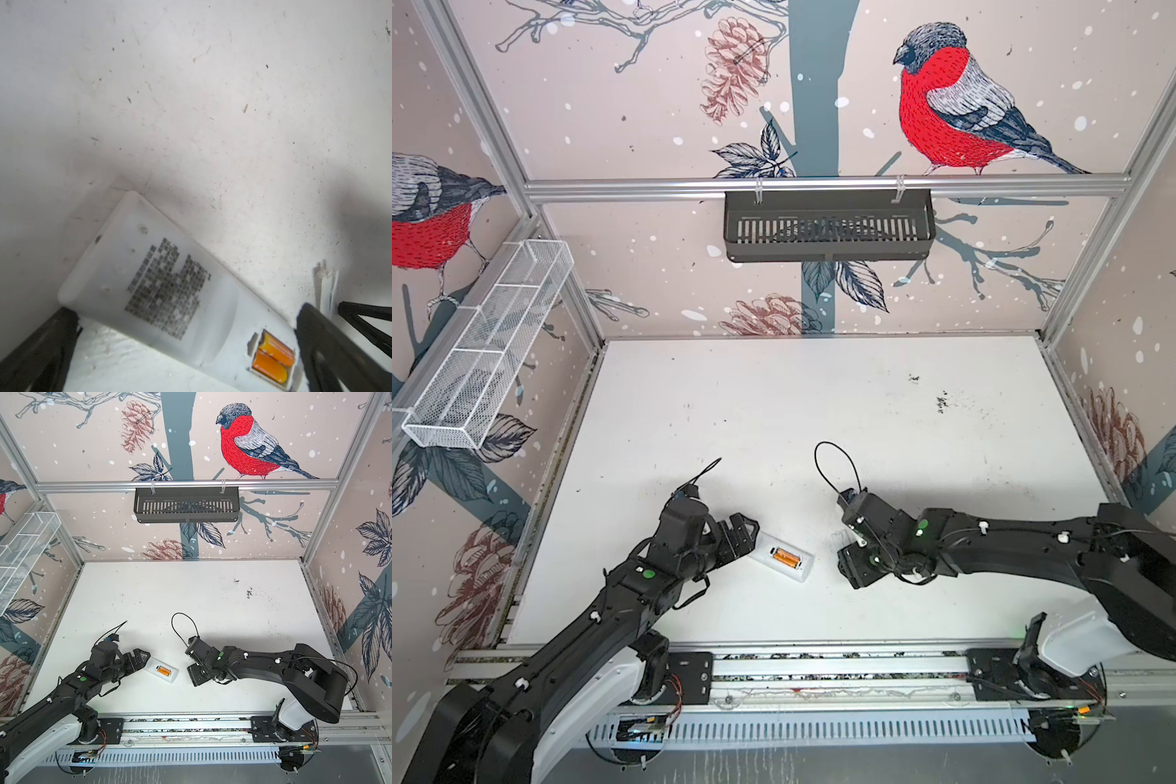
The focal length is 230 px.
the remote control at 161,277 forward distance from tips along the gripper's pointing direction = 0.011 m
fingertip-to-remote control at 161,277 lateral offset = 0.010 m to the left
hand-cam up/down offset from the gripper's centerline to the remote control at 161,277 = 0.008 m up
